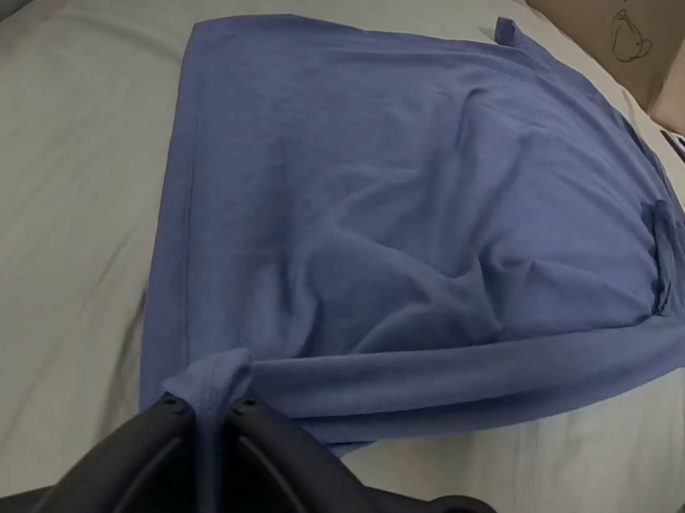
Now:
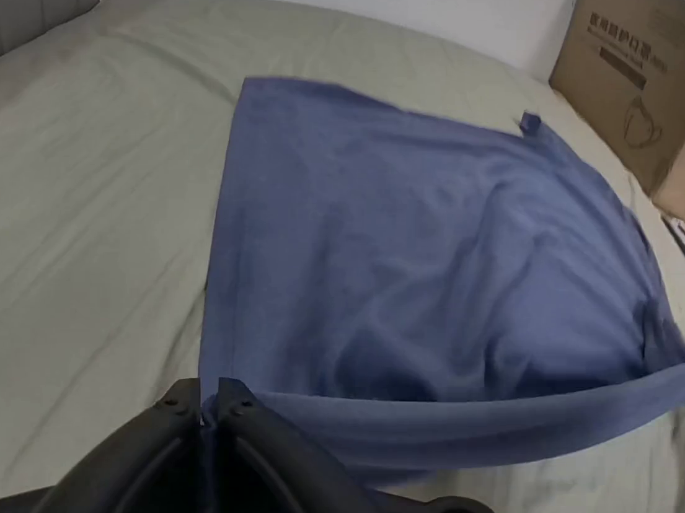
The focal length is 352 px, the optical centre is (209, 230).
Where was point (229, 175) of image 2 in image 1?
[177, 140]
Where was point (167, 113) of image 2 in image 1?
[111, 85]
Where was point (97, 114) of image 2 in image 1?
[39, 102]
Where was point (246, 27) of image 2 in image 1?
out of view
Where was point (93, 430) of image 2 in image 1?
[54, 448]
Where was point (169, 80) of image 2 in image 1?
[113, 52]
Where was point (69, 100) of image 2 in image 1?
[12, 93]
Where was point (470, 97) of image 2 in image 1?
[443, 21]
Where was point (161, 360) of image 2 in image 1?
[114, 363]
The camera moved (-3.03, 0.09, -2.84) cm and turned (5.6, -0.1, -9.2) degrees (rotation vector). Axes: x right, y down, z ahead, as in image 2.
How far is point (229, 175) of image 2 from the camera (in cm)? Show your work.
Match in image 1: (177, 140)
Lens distortion: small
Corrected for the turn = (177, 140) rotated by (-5.6, 0.1, 9.2) degrees = (190, 172)
Shift in x = 190 - 229 = -39 px
Pixels from centre = 190 - 209 = -19 px
Depth = (focal length * move right - pixels from centre * move ahead) / shift = (352 * (-3.03) - (-19) * (-2.84)) / (-39) = (-1066.56 - 53.96) / (-39) = -1120.52 / (-39) = 28.7 cm
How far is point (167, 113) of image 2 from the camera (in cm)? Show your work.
Match in image 1: (111, 85)
Lens distortion: too large to triangulate
Estimated depth ≈ 36.4 cm
